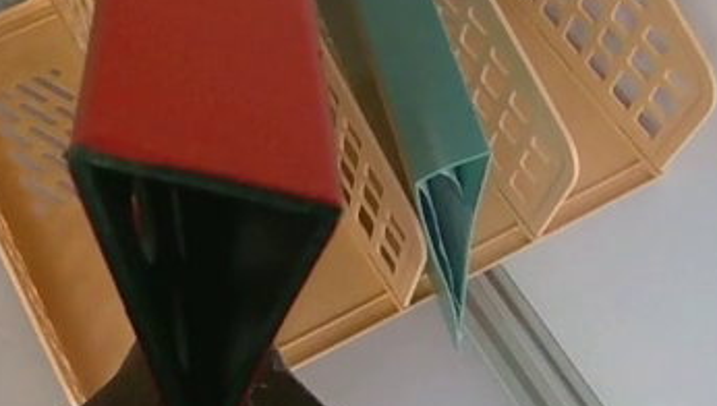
Determine whether point column 349, row 291 is located at a distance greater than 330 mm from the camera. Return a boolean.
Answer:
True
how far away is point column 175, row 38 from the camera in this shot
Answer:
75 mm.
Q: distance between point column 365, row 270 and point column 349, row 291?
Answer:
14 mm.
I want the one farther from the camera, point column 365, row 270 or point column 210, row 353.
Answer:
Point column 365, row 270.
Which sits in front relative to the camera, point column 664, row 305 or point column 235, row 94?
Answer:
Point column 235, row 94.
what is distance of point column 181, row 404 to the camera
Answer:
81 mm.
What's the spatial distance between point column 664, row 305 and point column 175, row 38?
Answer:
491 mm.
